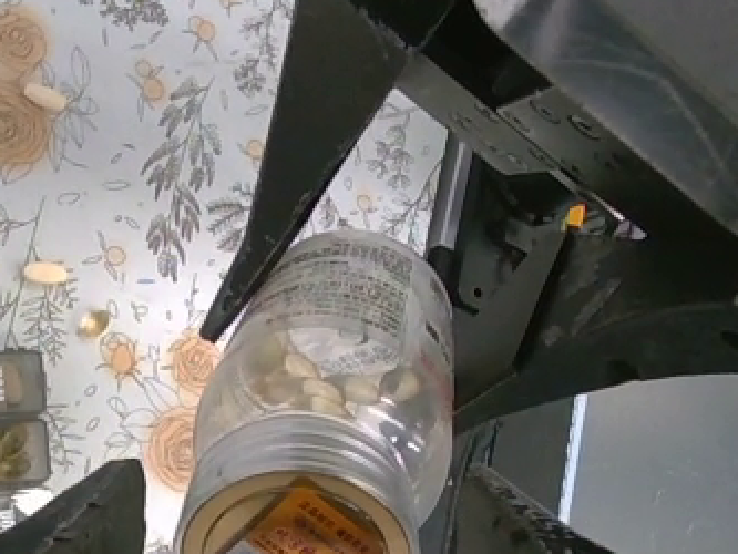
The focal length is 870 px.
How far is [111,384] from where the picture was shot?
1.279ft

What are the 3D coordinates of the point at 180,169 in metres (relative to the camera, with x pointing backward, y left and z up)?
(-0.434, 0.095, 0.053)

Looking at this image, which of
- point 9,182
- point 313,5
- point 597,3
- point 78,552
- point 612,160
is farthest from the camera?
point 9,182

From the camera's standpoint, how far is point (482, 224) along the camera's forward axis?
1.717ft

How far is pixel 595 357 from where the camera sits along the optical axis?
6.87 inches

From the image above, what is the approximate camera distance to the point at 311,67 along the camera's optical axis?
0.152 metres

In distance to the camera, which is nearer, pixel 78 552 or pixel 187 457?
pixel 78 552

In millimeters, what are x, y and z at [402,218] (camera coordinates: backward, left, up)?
(-505, -18, 33)

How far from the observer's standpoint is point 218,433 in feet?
0.494

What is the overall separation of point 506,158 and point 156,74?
27.7 cm

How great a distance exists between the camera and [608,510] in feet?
1.773

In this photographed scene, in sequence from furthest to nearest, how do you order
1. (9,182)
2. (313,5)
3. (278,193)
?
(9,182)
(278,193)
(313,5)

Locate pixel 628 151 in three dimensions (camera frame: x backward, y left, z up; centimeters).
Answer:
(-14.9, -4.3, 2.0)

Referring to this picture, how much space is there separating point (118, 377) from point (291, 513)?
0.932 ft

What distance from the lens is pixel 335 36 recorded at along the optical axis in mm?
139

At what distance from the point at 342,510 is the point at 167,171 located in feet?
1.076

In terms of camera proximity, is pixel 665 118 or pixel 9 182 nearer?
pixel 665 118

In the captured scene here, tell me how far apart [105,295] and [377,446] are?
0.285 meters

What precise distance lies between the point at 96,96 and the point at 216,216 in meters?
0.081

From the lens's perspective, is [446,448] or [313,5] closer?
[313,5]

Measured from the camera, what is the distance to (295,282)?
0.184m

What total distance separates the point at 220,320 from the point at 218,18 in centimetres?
30.0

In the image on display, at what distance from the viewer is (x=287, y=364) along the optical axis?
0.505ft
